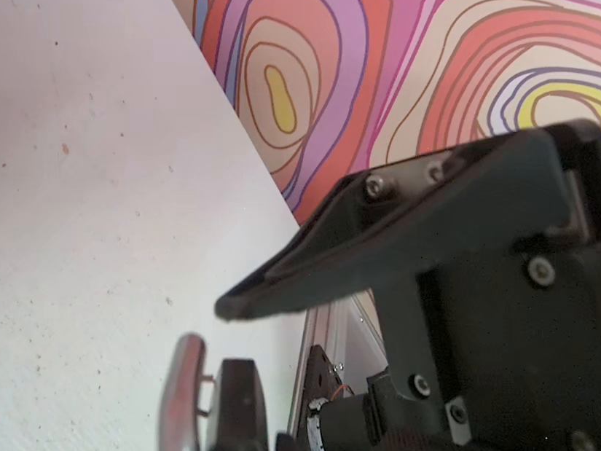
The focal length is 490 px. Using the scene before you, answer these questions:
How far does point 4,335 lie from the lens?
0.245m

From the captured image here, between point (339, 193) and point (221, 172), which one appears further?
point (221, 172)

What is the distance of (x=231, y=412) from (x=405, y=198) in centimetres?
7.7

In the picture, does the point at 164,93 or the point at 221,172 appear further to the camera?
the point at 221,172

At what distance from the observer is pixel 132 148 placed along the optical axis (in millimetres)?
402

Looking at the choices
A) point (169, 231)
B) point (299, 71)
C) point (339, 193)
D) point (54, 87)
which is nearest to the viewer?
point (339, 193)

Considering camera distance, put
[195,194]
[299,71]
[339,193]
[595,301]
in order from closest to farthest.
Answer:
1. [595,301]
2. [339,193]
3. [195,194]
4. [299,71]

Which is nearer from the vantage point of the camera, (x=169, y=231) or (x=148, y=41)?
(x=169, y=231)

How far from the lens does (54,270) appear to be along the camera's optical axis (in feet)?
0.942

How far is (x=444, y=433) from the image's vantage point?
0.163 m

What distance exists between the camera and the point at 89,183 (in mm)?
339

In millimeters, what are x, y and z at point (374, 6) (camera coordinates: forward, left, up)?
(611, -86, 255)

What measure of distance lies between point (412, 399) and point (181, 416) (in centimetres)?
11.4

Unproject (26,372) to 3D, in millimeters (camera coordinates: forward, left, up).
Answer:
(251, 150, -75)

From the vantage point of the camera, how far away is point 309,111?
0.686 m

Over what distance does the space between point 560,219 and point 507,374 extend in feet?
0.157

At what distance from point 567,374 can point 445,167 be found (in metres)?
0.055

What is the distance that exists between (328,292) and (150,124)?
1.249ft

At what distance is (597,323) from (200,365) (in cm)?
9.4

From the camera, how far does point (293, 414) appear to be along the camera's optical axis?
509 millimetres

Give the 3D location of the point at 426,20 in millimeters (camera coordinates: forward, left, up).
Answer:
(613, -148, 236)

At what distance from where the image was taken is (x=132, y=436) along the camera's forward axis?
308 mm

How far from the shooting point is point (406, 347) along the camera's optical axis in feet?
0.546
